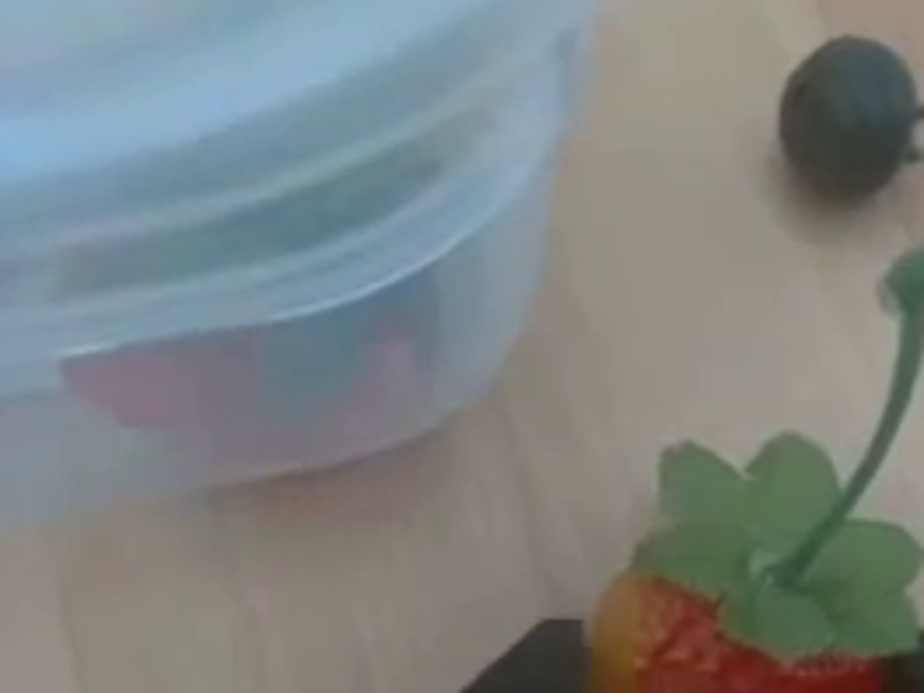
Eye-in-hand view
> In a Cartesian frame with y pointing up over the image, would subtracting the y of the dark berry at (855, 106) from the y of the red strawberry at (754, 614) give a negative or positive number?
negative
> Which side of the dark berry would you tap to send it away from the middle of the picture, right or left?
left
